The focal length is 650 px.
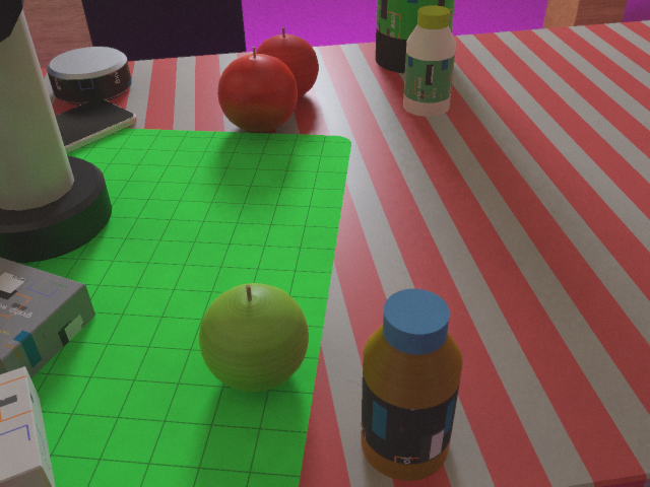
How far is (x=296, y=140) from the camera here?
62.7 cm

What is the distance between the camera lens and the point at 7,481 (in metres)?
0.312

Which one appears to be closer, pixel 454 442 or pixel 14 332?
pixel 454 442

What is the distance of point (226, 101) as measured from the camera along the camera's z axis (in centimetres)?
60.6

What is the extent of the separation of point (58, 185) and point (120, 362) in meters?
0.161

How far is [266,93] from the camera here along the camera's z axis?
23.41 inches

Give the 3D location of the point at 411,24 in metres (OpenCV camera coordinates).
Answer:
(0.095, -0.240, 0.712)

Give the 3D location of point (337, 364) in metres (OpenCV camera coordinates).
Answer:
(0.008, 0.075, 0.401)

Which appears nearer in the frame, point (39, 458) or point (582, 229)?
point (39, 458)

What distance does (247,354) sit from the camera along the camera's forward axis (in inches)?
13.76

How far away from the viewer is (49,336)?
402 mm

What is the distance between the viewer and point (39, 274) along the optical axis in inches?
16.92

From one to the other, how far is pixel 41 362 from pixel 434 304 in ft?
0.826

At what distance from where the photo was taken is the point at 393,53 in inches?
29.12

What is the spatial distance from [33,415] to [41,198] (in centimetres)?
19.5

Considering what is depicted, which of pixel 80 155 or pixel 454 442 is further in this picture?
pixel 80 155

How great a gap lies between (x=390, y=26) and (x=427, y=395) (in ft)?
1.741
